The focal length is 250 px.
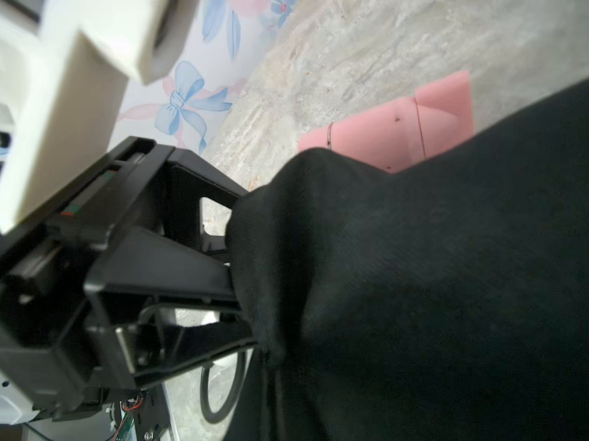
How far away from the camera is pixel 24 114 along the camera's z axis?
0.053m

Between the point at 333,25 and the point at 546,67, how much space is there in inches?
10.97

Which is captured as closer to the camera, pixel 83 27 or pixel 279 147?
pixel 83 27

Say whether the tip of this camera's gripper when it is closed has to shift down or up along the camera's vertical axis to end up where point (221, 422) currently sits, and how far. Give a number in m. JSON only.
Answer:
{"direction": "down", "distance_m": 0.180}

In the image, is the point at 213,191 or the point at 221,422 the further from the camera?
the point at 221,422

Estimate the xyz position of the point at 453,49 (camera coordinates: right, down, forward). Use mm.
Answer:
(167, -170, 277)

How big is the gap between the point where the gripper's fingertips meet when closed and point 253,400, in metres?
0.030

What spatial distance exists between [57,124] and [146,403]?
46.6 centimetres

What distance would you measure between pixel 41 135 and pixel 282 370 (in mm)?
84

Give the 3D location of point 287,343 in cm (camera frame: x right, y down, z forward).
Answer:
(-0.2, 3.5, 7.6)

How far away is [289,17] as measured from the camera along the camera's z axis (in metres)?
0.474

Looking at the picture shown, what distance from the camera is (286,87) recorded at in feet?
1.363

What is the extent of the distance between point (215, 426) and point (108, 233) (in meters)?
0.334

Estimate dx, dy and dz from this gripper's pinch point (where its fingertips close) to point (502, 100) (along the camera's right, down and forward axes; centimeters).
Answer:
(19.3, -15.2, 14.4)

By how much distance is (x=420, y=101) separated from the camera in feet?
0.703

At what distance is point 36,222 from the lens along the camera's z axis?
2.60 inches

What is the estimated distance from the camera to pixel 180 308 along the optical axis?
0.262ft

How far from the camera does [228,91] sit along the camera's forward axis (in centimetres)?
54.6

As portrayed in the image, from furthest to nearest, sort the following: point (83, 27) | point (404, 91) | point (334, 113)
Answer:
point (334, 113) > point (404, 91) > point (83, 27)

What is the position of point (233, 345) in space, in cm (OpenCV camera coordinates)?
(-2.5, 4.8, 9.9)

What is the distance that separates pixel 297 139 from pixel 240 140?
5.13 inches

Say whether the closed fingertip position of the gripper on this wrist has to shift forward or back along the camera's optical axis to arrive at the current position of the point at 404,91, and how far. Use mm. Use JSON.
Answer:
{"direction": "forward", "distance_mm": 199}

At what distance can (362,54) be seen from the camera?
34.4 cm

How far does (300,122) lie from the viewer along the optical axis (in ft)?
1.217

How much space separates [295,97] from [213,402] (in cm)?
42.4

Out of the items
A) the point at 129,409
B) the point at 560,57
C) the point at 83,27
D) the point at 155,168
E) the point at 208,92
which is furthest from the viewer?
the point at 208,92

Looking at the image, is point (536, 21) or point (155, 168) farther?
point (536, 21)
